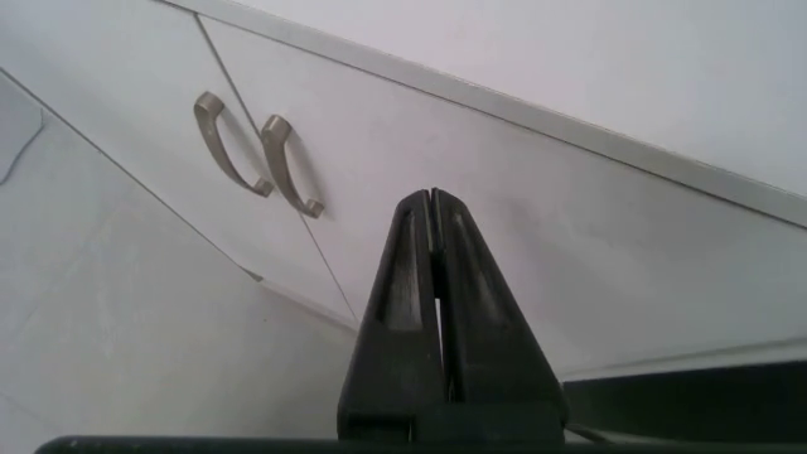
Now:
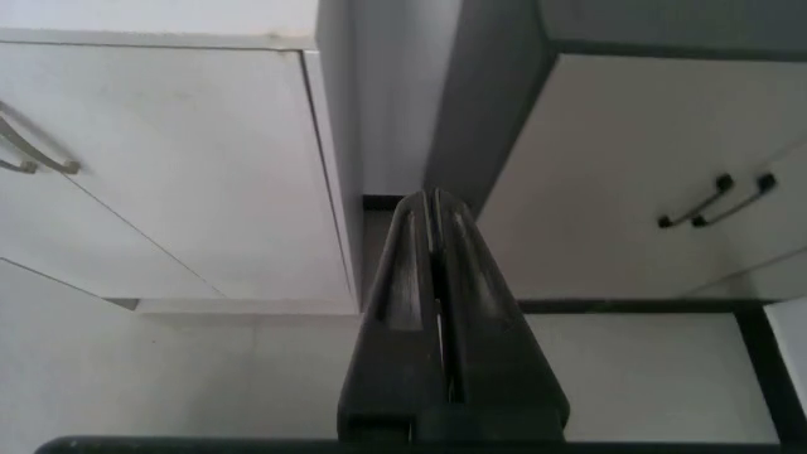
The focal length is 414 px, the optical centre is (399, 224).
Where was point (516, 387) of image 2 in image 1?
on the gripper
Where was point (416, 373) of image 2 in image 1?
on the gripper
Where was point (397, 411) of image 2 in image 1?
on the gripper
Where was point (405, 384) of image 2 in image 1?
on the gripper
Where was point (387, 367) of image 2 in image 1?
on the gripper
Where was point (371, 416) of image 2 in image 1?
on the gripper
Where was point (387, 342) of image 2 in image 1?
on the gripper
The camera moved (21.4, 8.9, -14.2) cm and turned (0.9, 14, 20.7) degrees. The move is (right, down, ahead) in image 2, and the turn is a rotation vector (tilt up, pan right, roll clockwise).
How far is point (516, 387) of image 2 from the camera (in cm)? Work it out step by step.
In image 1: it moves with the camera, so can't triangulate
Depth ≈ 7.0 cm
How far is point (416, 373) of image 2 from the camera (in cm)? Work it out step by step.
In image 1: it moves with the camera, so can't triangulate
Depth ≈ 7.2 cm
